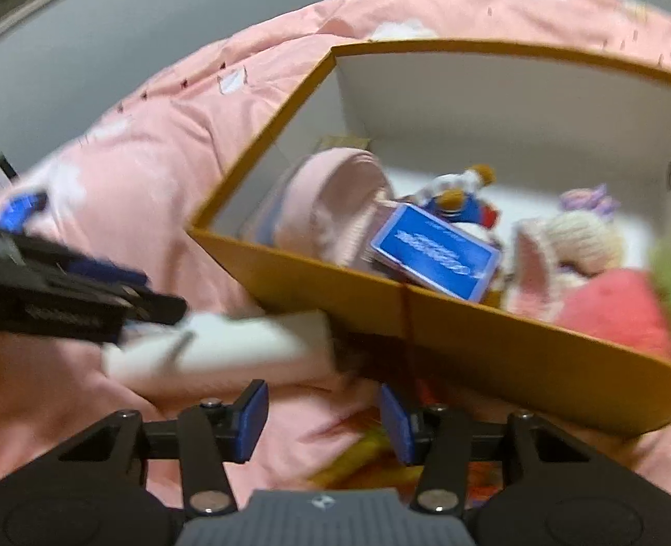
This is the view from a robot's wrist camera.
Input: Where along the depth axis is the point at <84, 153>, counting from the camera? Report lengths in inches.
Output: 11.4 in
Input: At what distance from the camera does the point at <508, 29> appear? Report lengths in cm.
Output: 44.0 cm
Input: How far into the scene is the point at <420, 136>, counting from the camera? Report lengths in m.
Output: 0.356 m
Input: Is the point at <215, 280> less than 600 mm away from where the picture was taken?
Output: Yes
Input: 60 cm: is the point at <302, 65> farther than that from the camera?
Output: No
